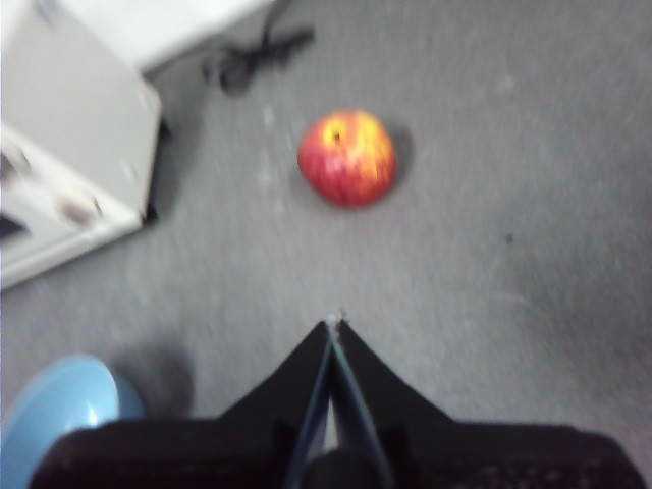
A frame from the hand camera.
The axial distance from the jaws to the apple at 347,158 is 23.5cm.
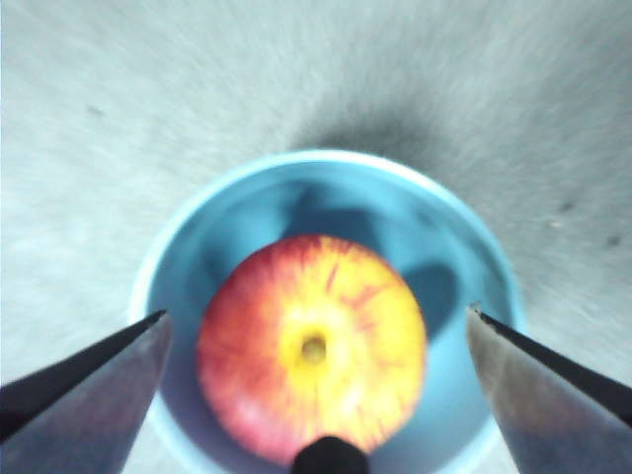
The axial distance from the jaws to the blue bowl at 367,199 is 5.0cm.
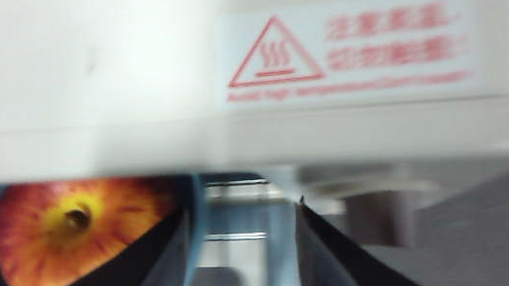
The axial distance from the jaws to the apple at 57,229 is 2.4cm.
